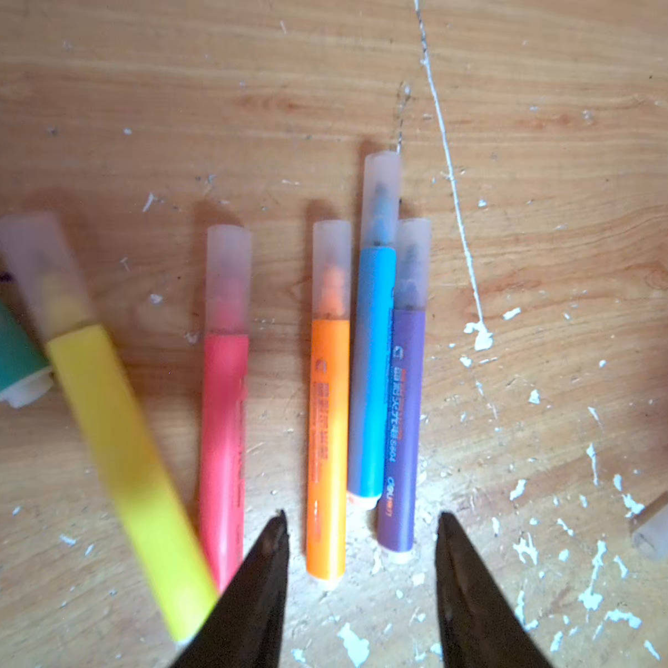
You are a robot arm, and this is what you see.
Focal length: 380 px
1. In top-left-origin pixel coordinates, would checking whether the y of the purple pen at x=396, y=506 is below the y of the yellow pen at x=32, y=244 numerically return true?
no
2. To get the blue pen at x=377, y=260 sliding toward the yellow pen at x=32, y=244, which side of it do I hit, left or right, camera view?
right
3. Ranked by vertical place in the image, with rank 1 nearest the top edge, which of the purple pen at x=396, y=506 or the yellow pen at x=32, y=244 has the higher-numbered rank?
the purple pen
4. Shove the blue pen at x=377, y=260 toward the yellow pen at x=32, y=244: does it go left or right in this picture?
left
